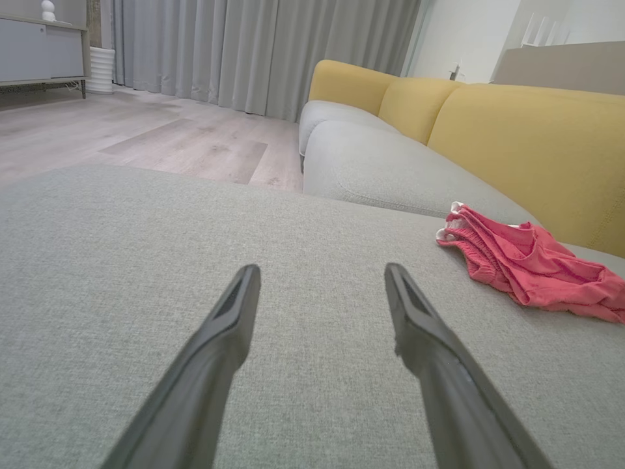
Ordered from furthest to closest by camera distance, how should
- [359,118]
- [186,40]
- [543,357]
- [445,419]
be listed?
[186,40] → [359,118] → [543,357] → [445,419]

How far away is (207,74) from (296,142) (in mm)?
1519

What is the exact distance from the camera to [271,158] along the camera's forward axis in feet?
6.785

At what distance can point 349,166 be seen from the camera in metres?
0.816

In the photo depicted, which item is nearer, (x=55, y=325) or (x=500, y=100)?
(x=55, y=325)

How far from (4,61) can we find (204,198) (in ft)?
7.372

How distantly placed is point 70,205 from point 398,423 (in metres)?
0.353

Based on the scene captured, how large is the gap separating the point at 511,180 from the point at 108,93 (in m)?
3.278

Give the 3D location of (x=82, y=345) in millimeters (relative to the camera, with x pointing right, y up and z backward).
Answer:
(-134, -64, -181)

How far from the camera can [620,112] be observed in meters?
0.699

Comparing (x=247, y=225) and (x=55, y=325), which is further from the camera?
(x=247, y=225)

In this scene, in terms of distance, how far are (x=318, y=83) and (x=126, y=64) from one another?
6.856 ft

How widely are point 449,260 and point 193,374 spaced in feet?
1.099

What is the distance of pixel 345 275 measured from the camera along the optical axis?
286mm

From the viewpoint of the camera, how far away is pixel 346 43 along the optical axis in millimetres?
3360

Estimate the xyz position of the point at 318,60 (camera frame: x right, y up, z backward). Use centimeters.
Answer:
(6.5, 183.2, -340.9)

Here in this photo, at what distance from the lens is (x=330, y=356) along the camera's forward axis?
207mm

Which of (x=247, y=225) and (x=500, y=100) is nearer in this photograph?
(x=247, y=225)

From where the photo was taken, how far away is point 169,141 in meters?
1.952

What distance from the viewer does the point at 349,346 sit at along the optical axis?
0.216 m

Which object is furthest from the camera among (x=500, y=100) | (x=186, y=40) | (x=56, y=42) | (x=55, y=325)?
(x=186, y=40)

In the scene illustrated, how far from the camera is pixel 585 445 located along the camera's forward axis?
0.609ft

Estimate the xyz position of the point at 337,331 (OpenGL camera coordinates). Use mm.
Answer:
(18, -70, -227)
